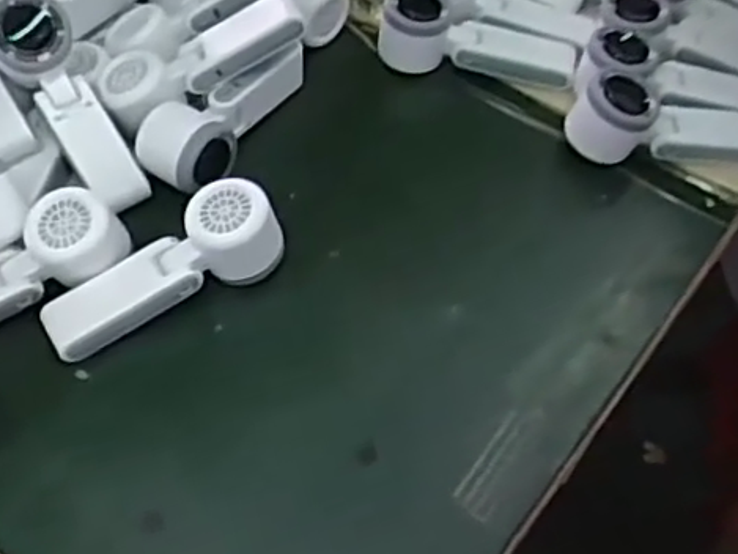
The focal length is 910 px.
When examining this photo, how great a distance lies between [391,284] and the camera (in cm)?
64.5

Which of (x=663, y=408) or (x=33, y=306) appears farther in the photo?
(x=663, y=408)

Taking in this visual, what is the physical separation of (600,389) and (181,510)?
274mm

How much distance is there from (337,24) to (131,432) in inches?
15.64

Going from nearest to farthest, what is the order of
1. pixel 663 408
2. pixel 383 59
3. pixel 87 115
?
pixel 87 115 < pixel 383 59 < pixel 663 408

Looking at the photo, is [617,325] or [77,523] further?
[617,325]

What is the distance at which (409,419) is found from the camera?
0.572m

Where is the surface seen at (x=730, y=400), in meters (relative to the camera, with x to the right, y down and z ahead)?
(0.497, 0.170, 1.227)

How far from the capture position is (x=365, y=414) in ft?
1.891

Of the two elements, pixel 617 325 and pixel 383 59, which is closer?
pixel 617 325

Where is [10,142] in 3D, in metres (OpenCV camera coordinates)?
(-0.258, -0.097, 0.663)

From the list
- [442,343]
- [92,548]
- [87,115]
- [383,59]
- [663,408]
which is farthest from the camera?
[663,408]

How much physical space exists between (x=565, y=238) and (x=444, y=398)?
0.189 m

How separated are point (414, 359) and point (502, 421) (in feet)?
0.230

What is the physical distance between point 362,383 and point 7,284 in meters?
0.244

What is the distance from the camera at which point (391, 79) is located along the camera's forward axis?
0.797 m

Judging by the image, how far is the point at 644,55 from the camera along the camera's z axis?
719mm

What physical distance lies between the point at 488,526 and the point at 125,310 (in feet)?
0.886

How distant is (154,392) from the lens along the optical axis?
59.5 centimetres

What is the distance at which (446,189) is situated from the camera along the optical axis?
75.9 cm

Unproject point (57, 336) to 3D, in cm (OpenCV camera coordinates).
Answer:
(-20.3, 3.9, 60.0)

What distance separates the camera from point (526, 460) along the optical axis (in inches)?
21.88

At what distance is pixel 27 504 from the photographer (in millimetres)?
542
